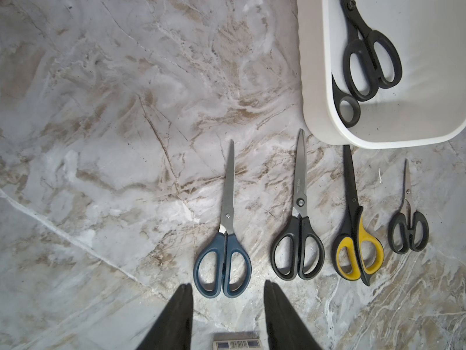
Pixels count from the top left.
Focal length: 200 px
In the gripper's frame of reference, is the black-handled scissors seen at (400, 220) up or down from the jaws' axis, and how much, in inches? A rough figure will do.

The up/down offset of the black-handled scissors seen at (400, 220) from the tool axis, in the gripper's frame, is 3 inches down.

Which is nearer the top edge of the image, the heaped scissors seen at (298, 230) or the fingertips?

The heaped scissors seen at (298, 230) is closer to the top edge than the fingertips.

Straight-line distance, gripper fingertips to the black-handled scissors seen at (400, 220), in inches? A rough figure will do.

11 inches, roughly.

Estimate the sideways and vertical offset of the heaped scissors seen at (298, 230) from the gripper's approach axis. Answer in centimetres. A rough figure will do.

Aligning the claw with the heaped scissors seen at (298, 230) in the gripper's frame takes 8 centimetres to the right and 7 centimetres down.

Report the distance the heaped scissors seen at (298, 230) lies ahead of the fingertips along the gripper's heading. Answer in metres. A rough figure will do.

The heaped scissors seen at (298, 230): 0.12 metres.

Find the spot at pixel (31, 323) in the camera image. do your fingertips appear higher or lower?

In the camera image, the fingertips appear higher than the spot at pixel (31, 323).

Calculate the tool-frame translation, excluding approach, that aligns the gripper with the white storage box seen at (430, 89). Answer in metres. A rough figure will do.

Aligning the claw with the white storage box seen at (430, 89) in the gripper's own frame takes 0.23 metres to the right and 0.07 metres up.

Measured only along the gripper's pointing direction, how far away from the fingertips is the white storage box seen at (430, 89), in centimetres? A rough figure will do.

The white storage box seen at (430, 89) is 19 centimetres ahead.

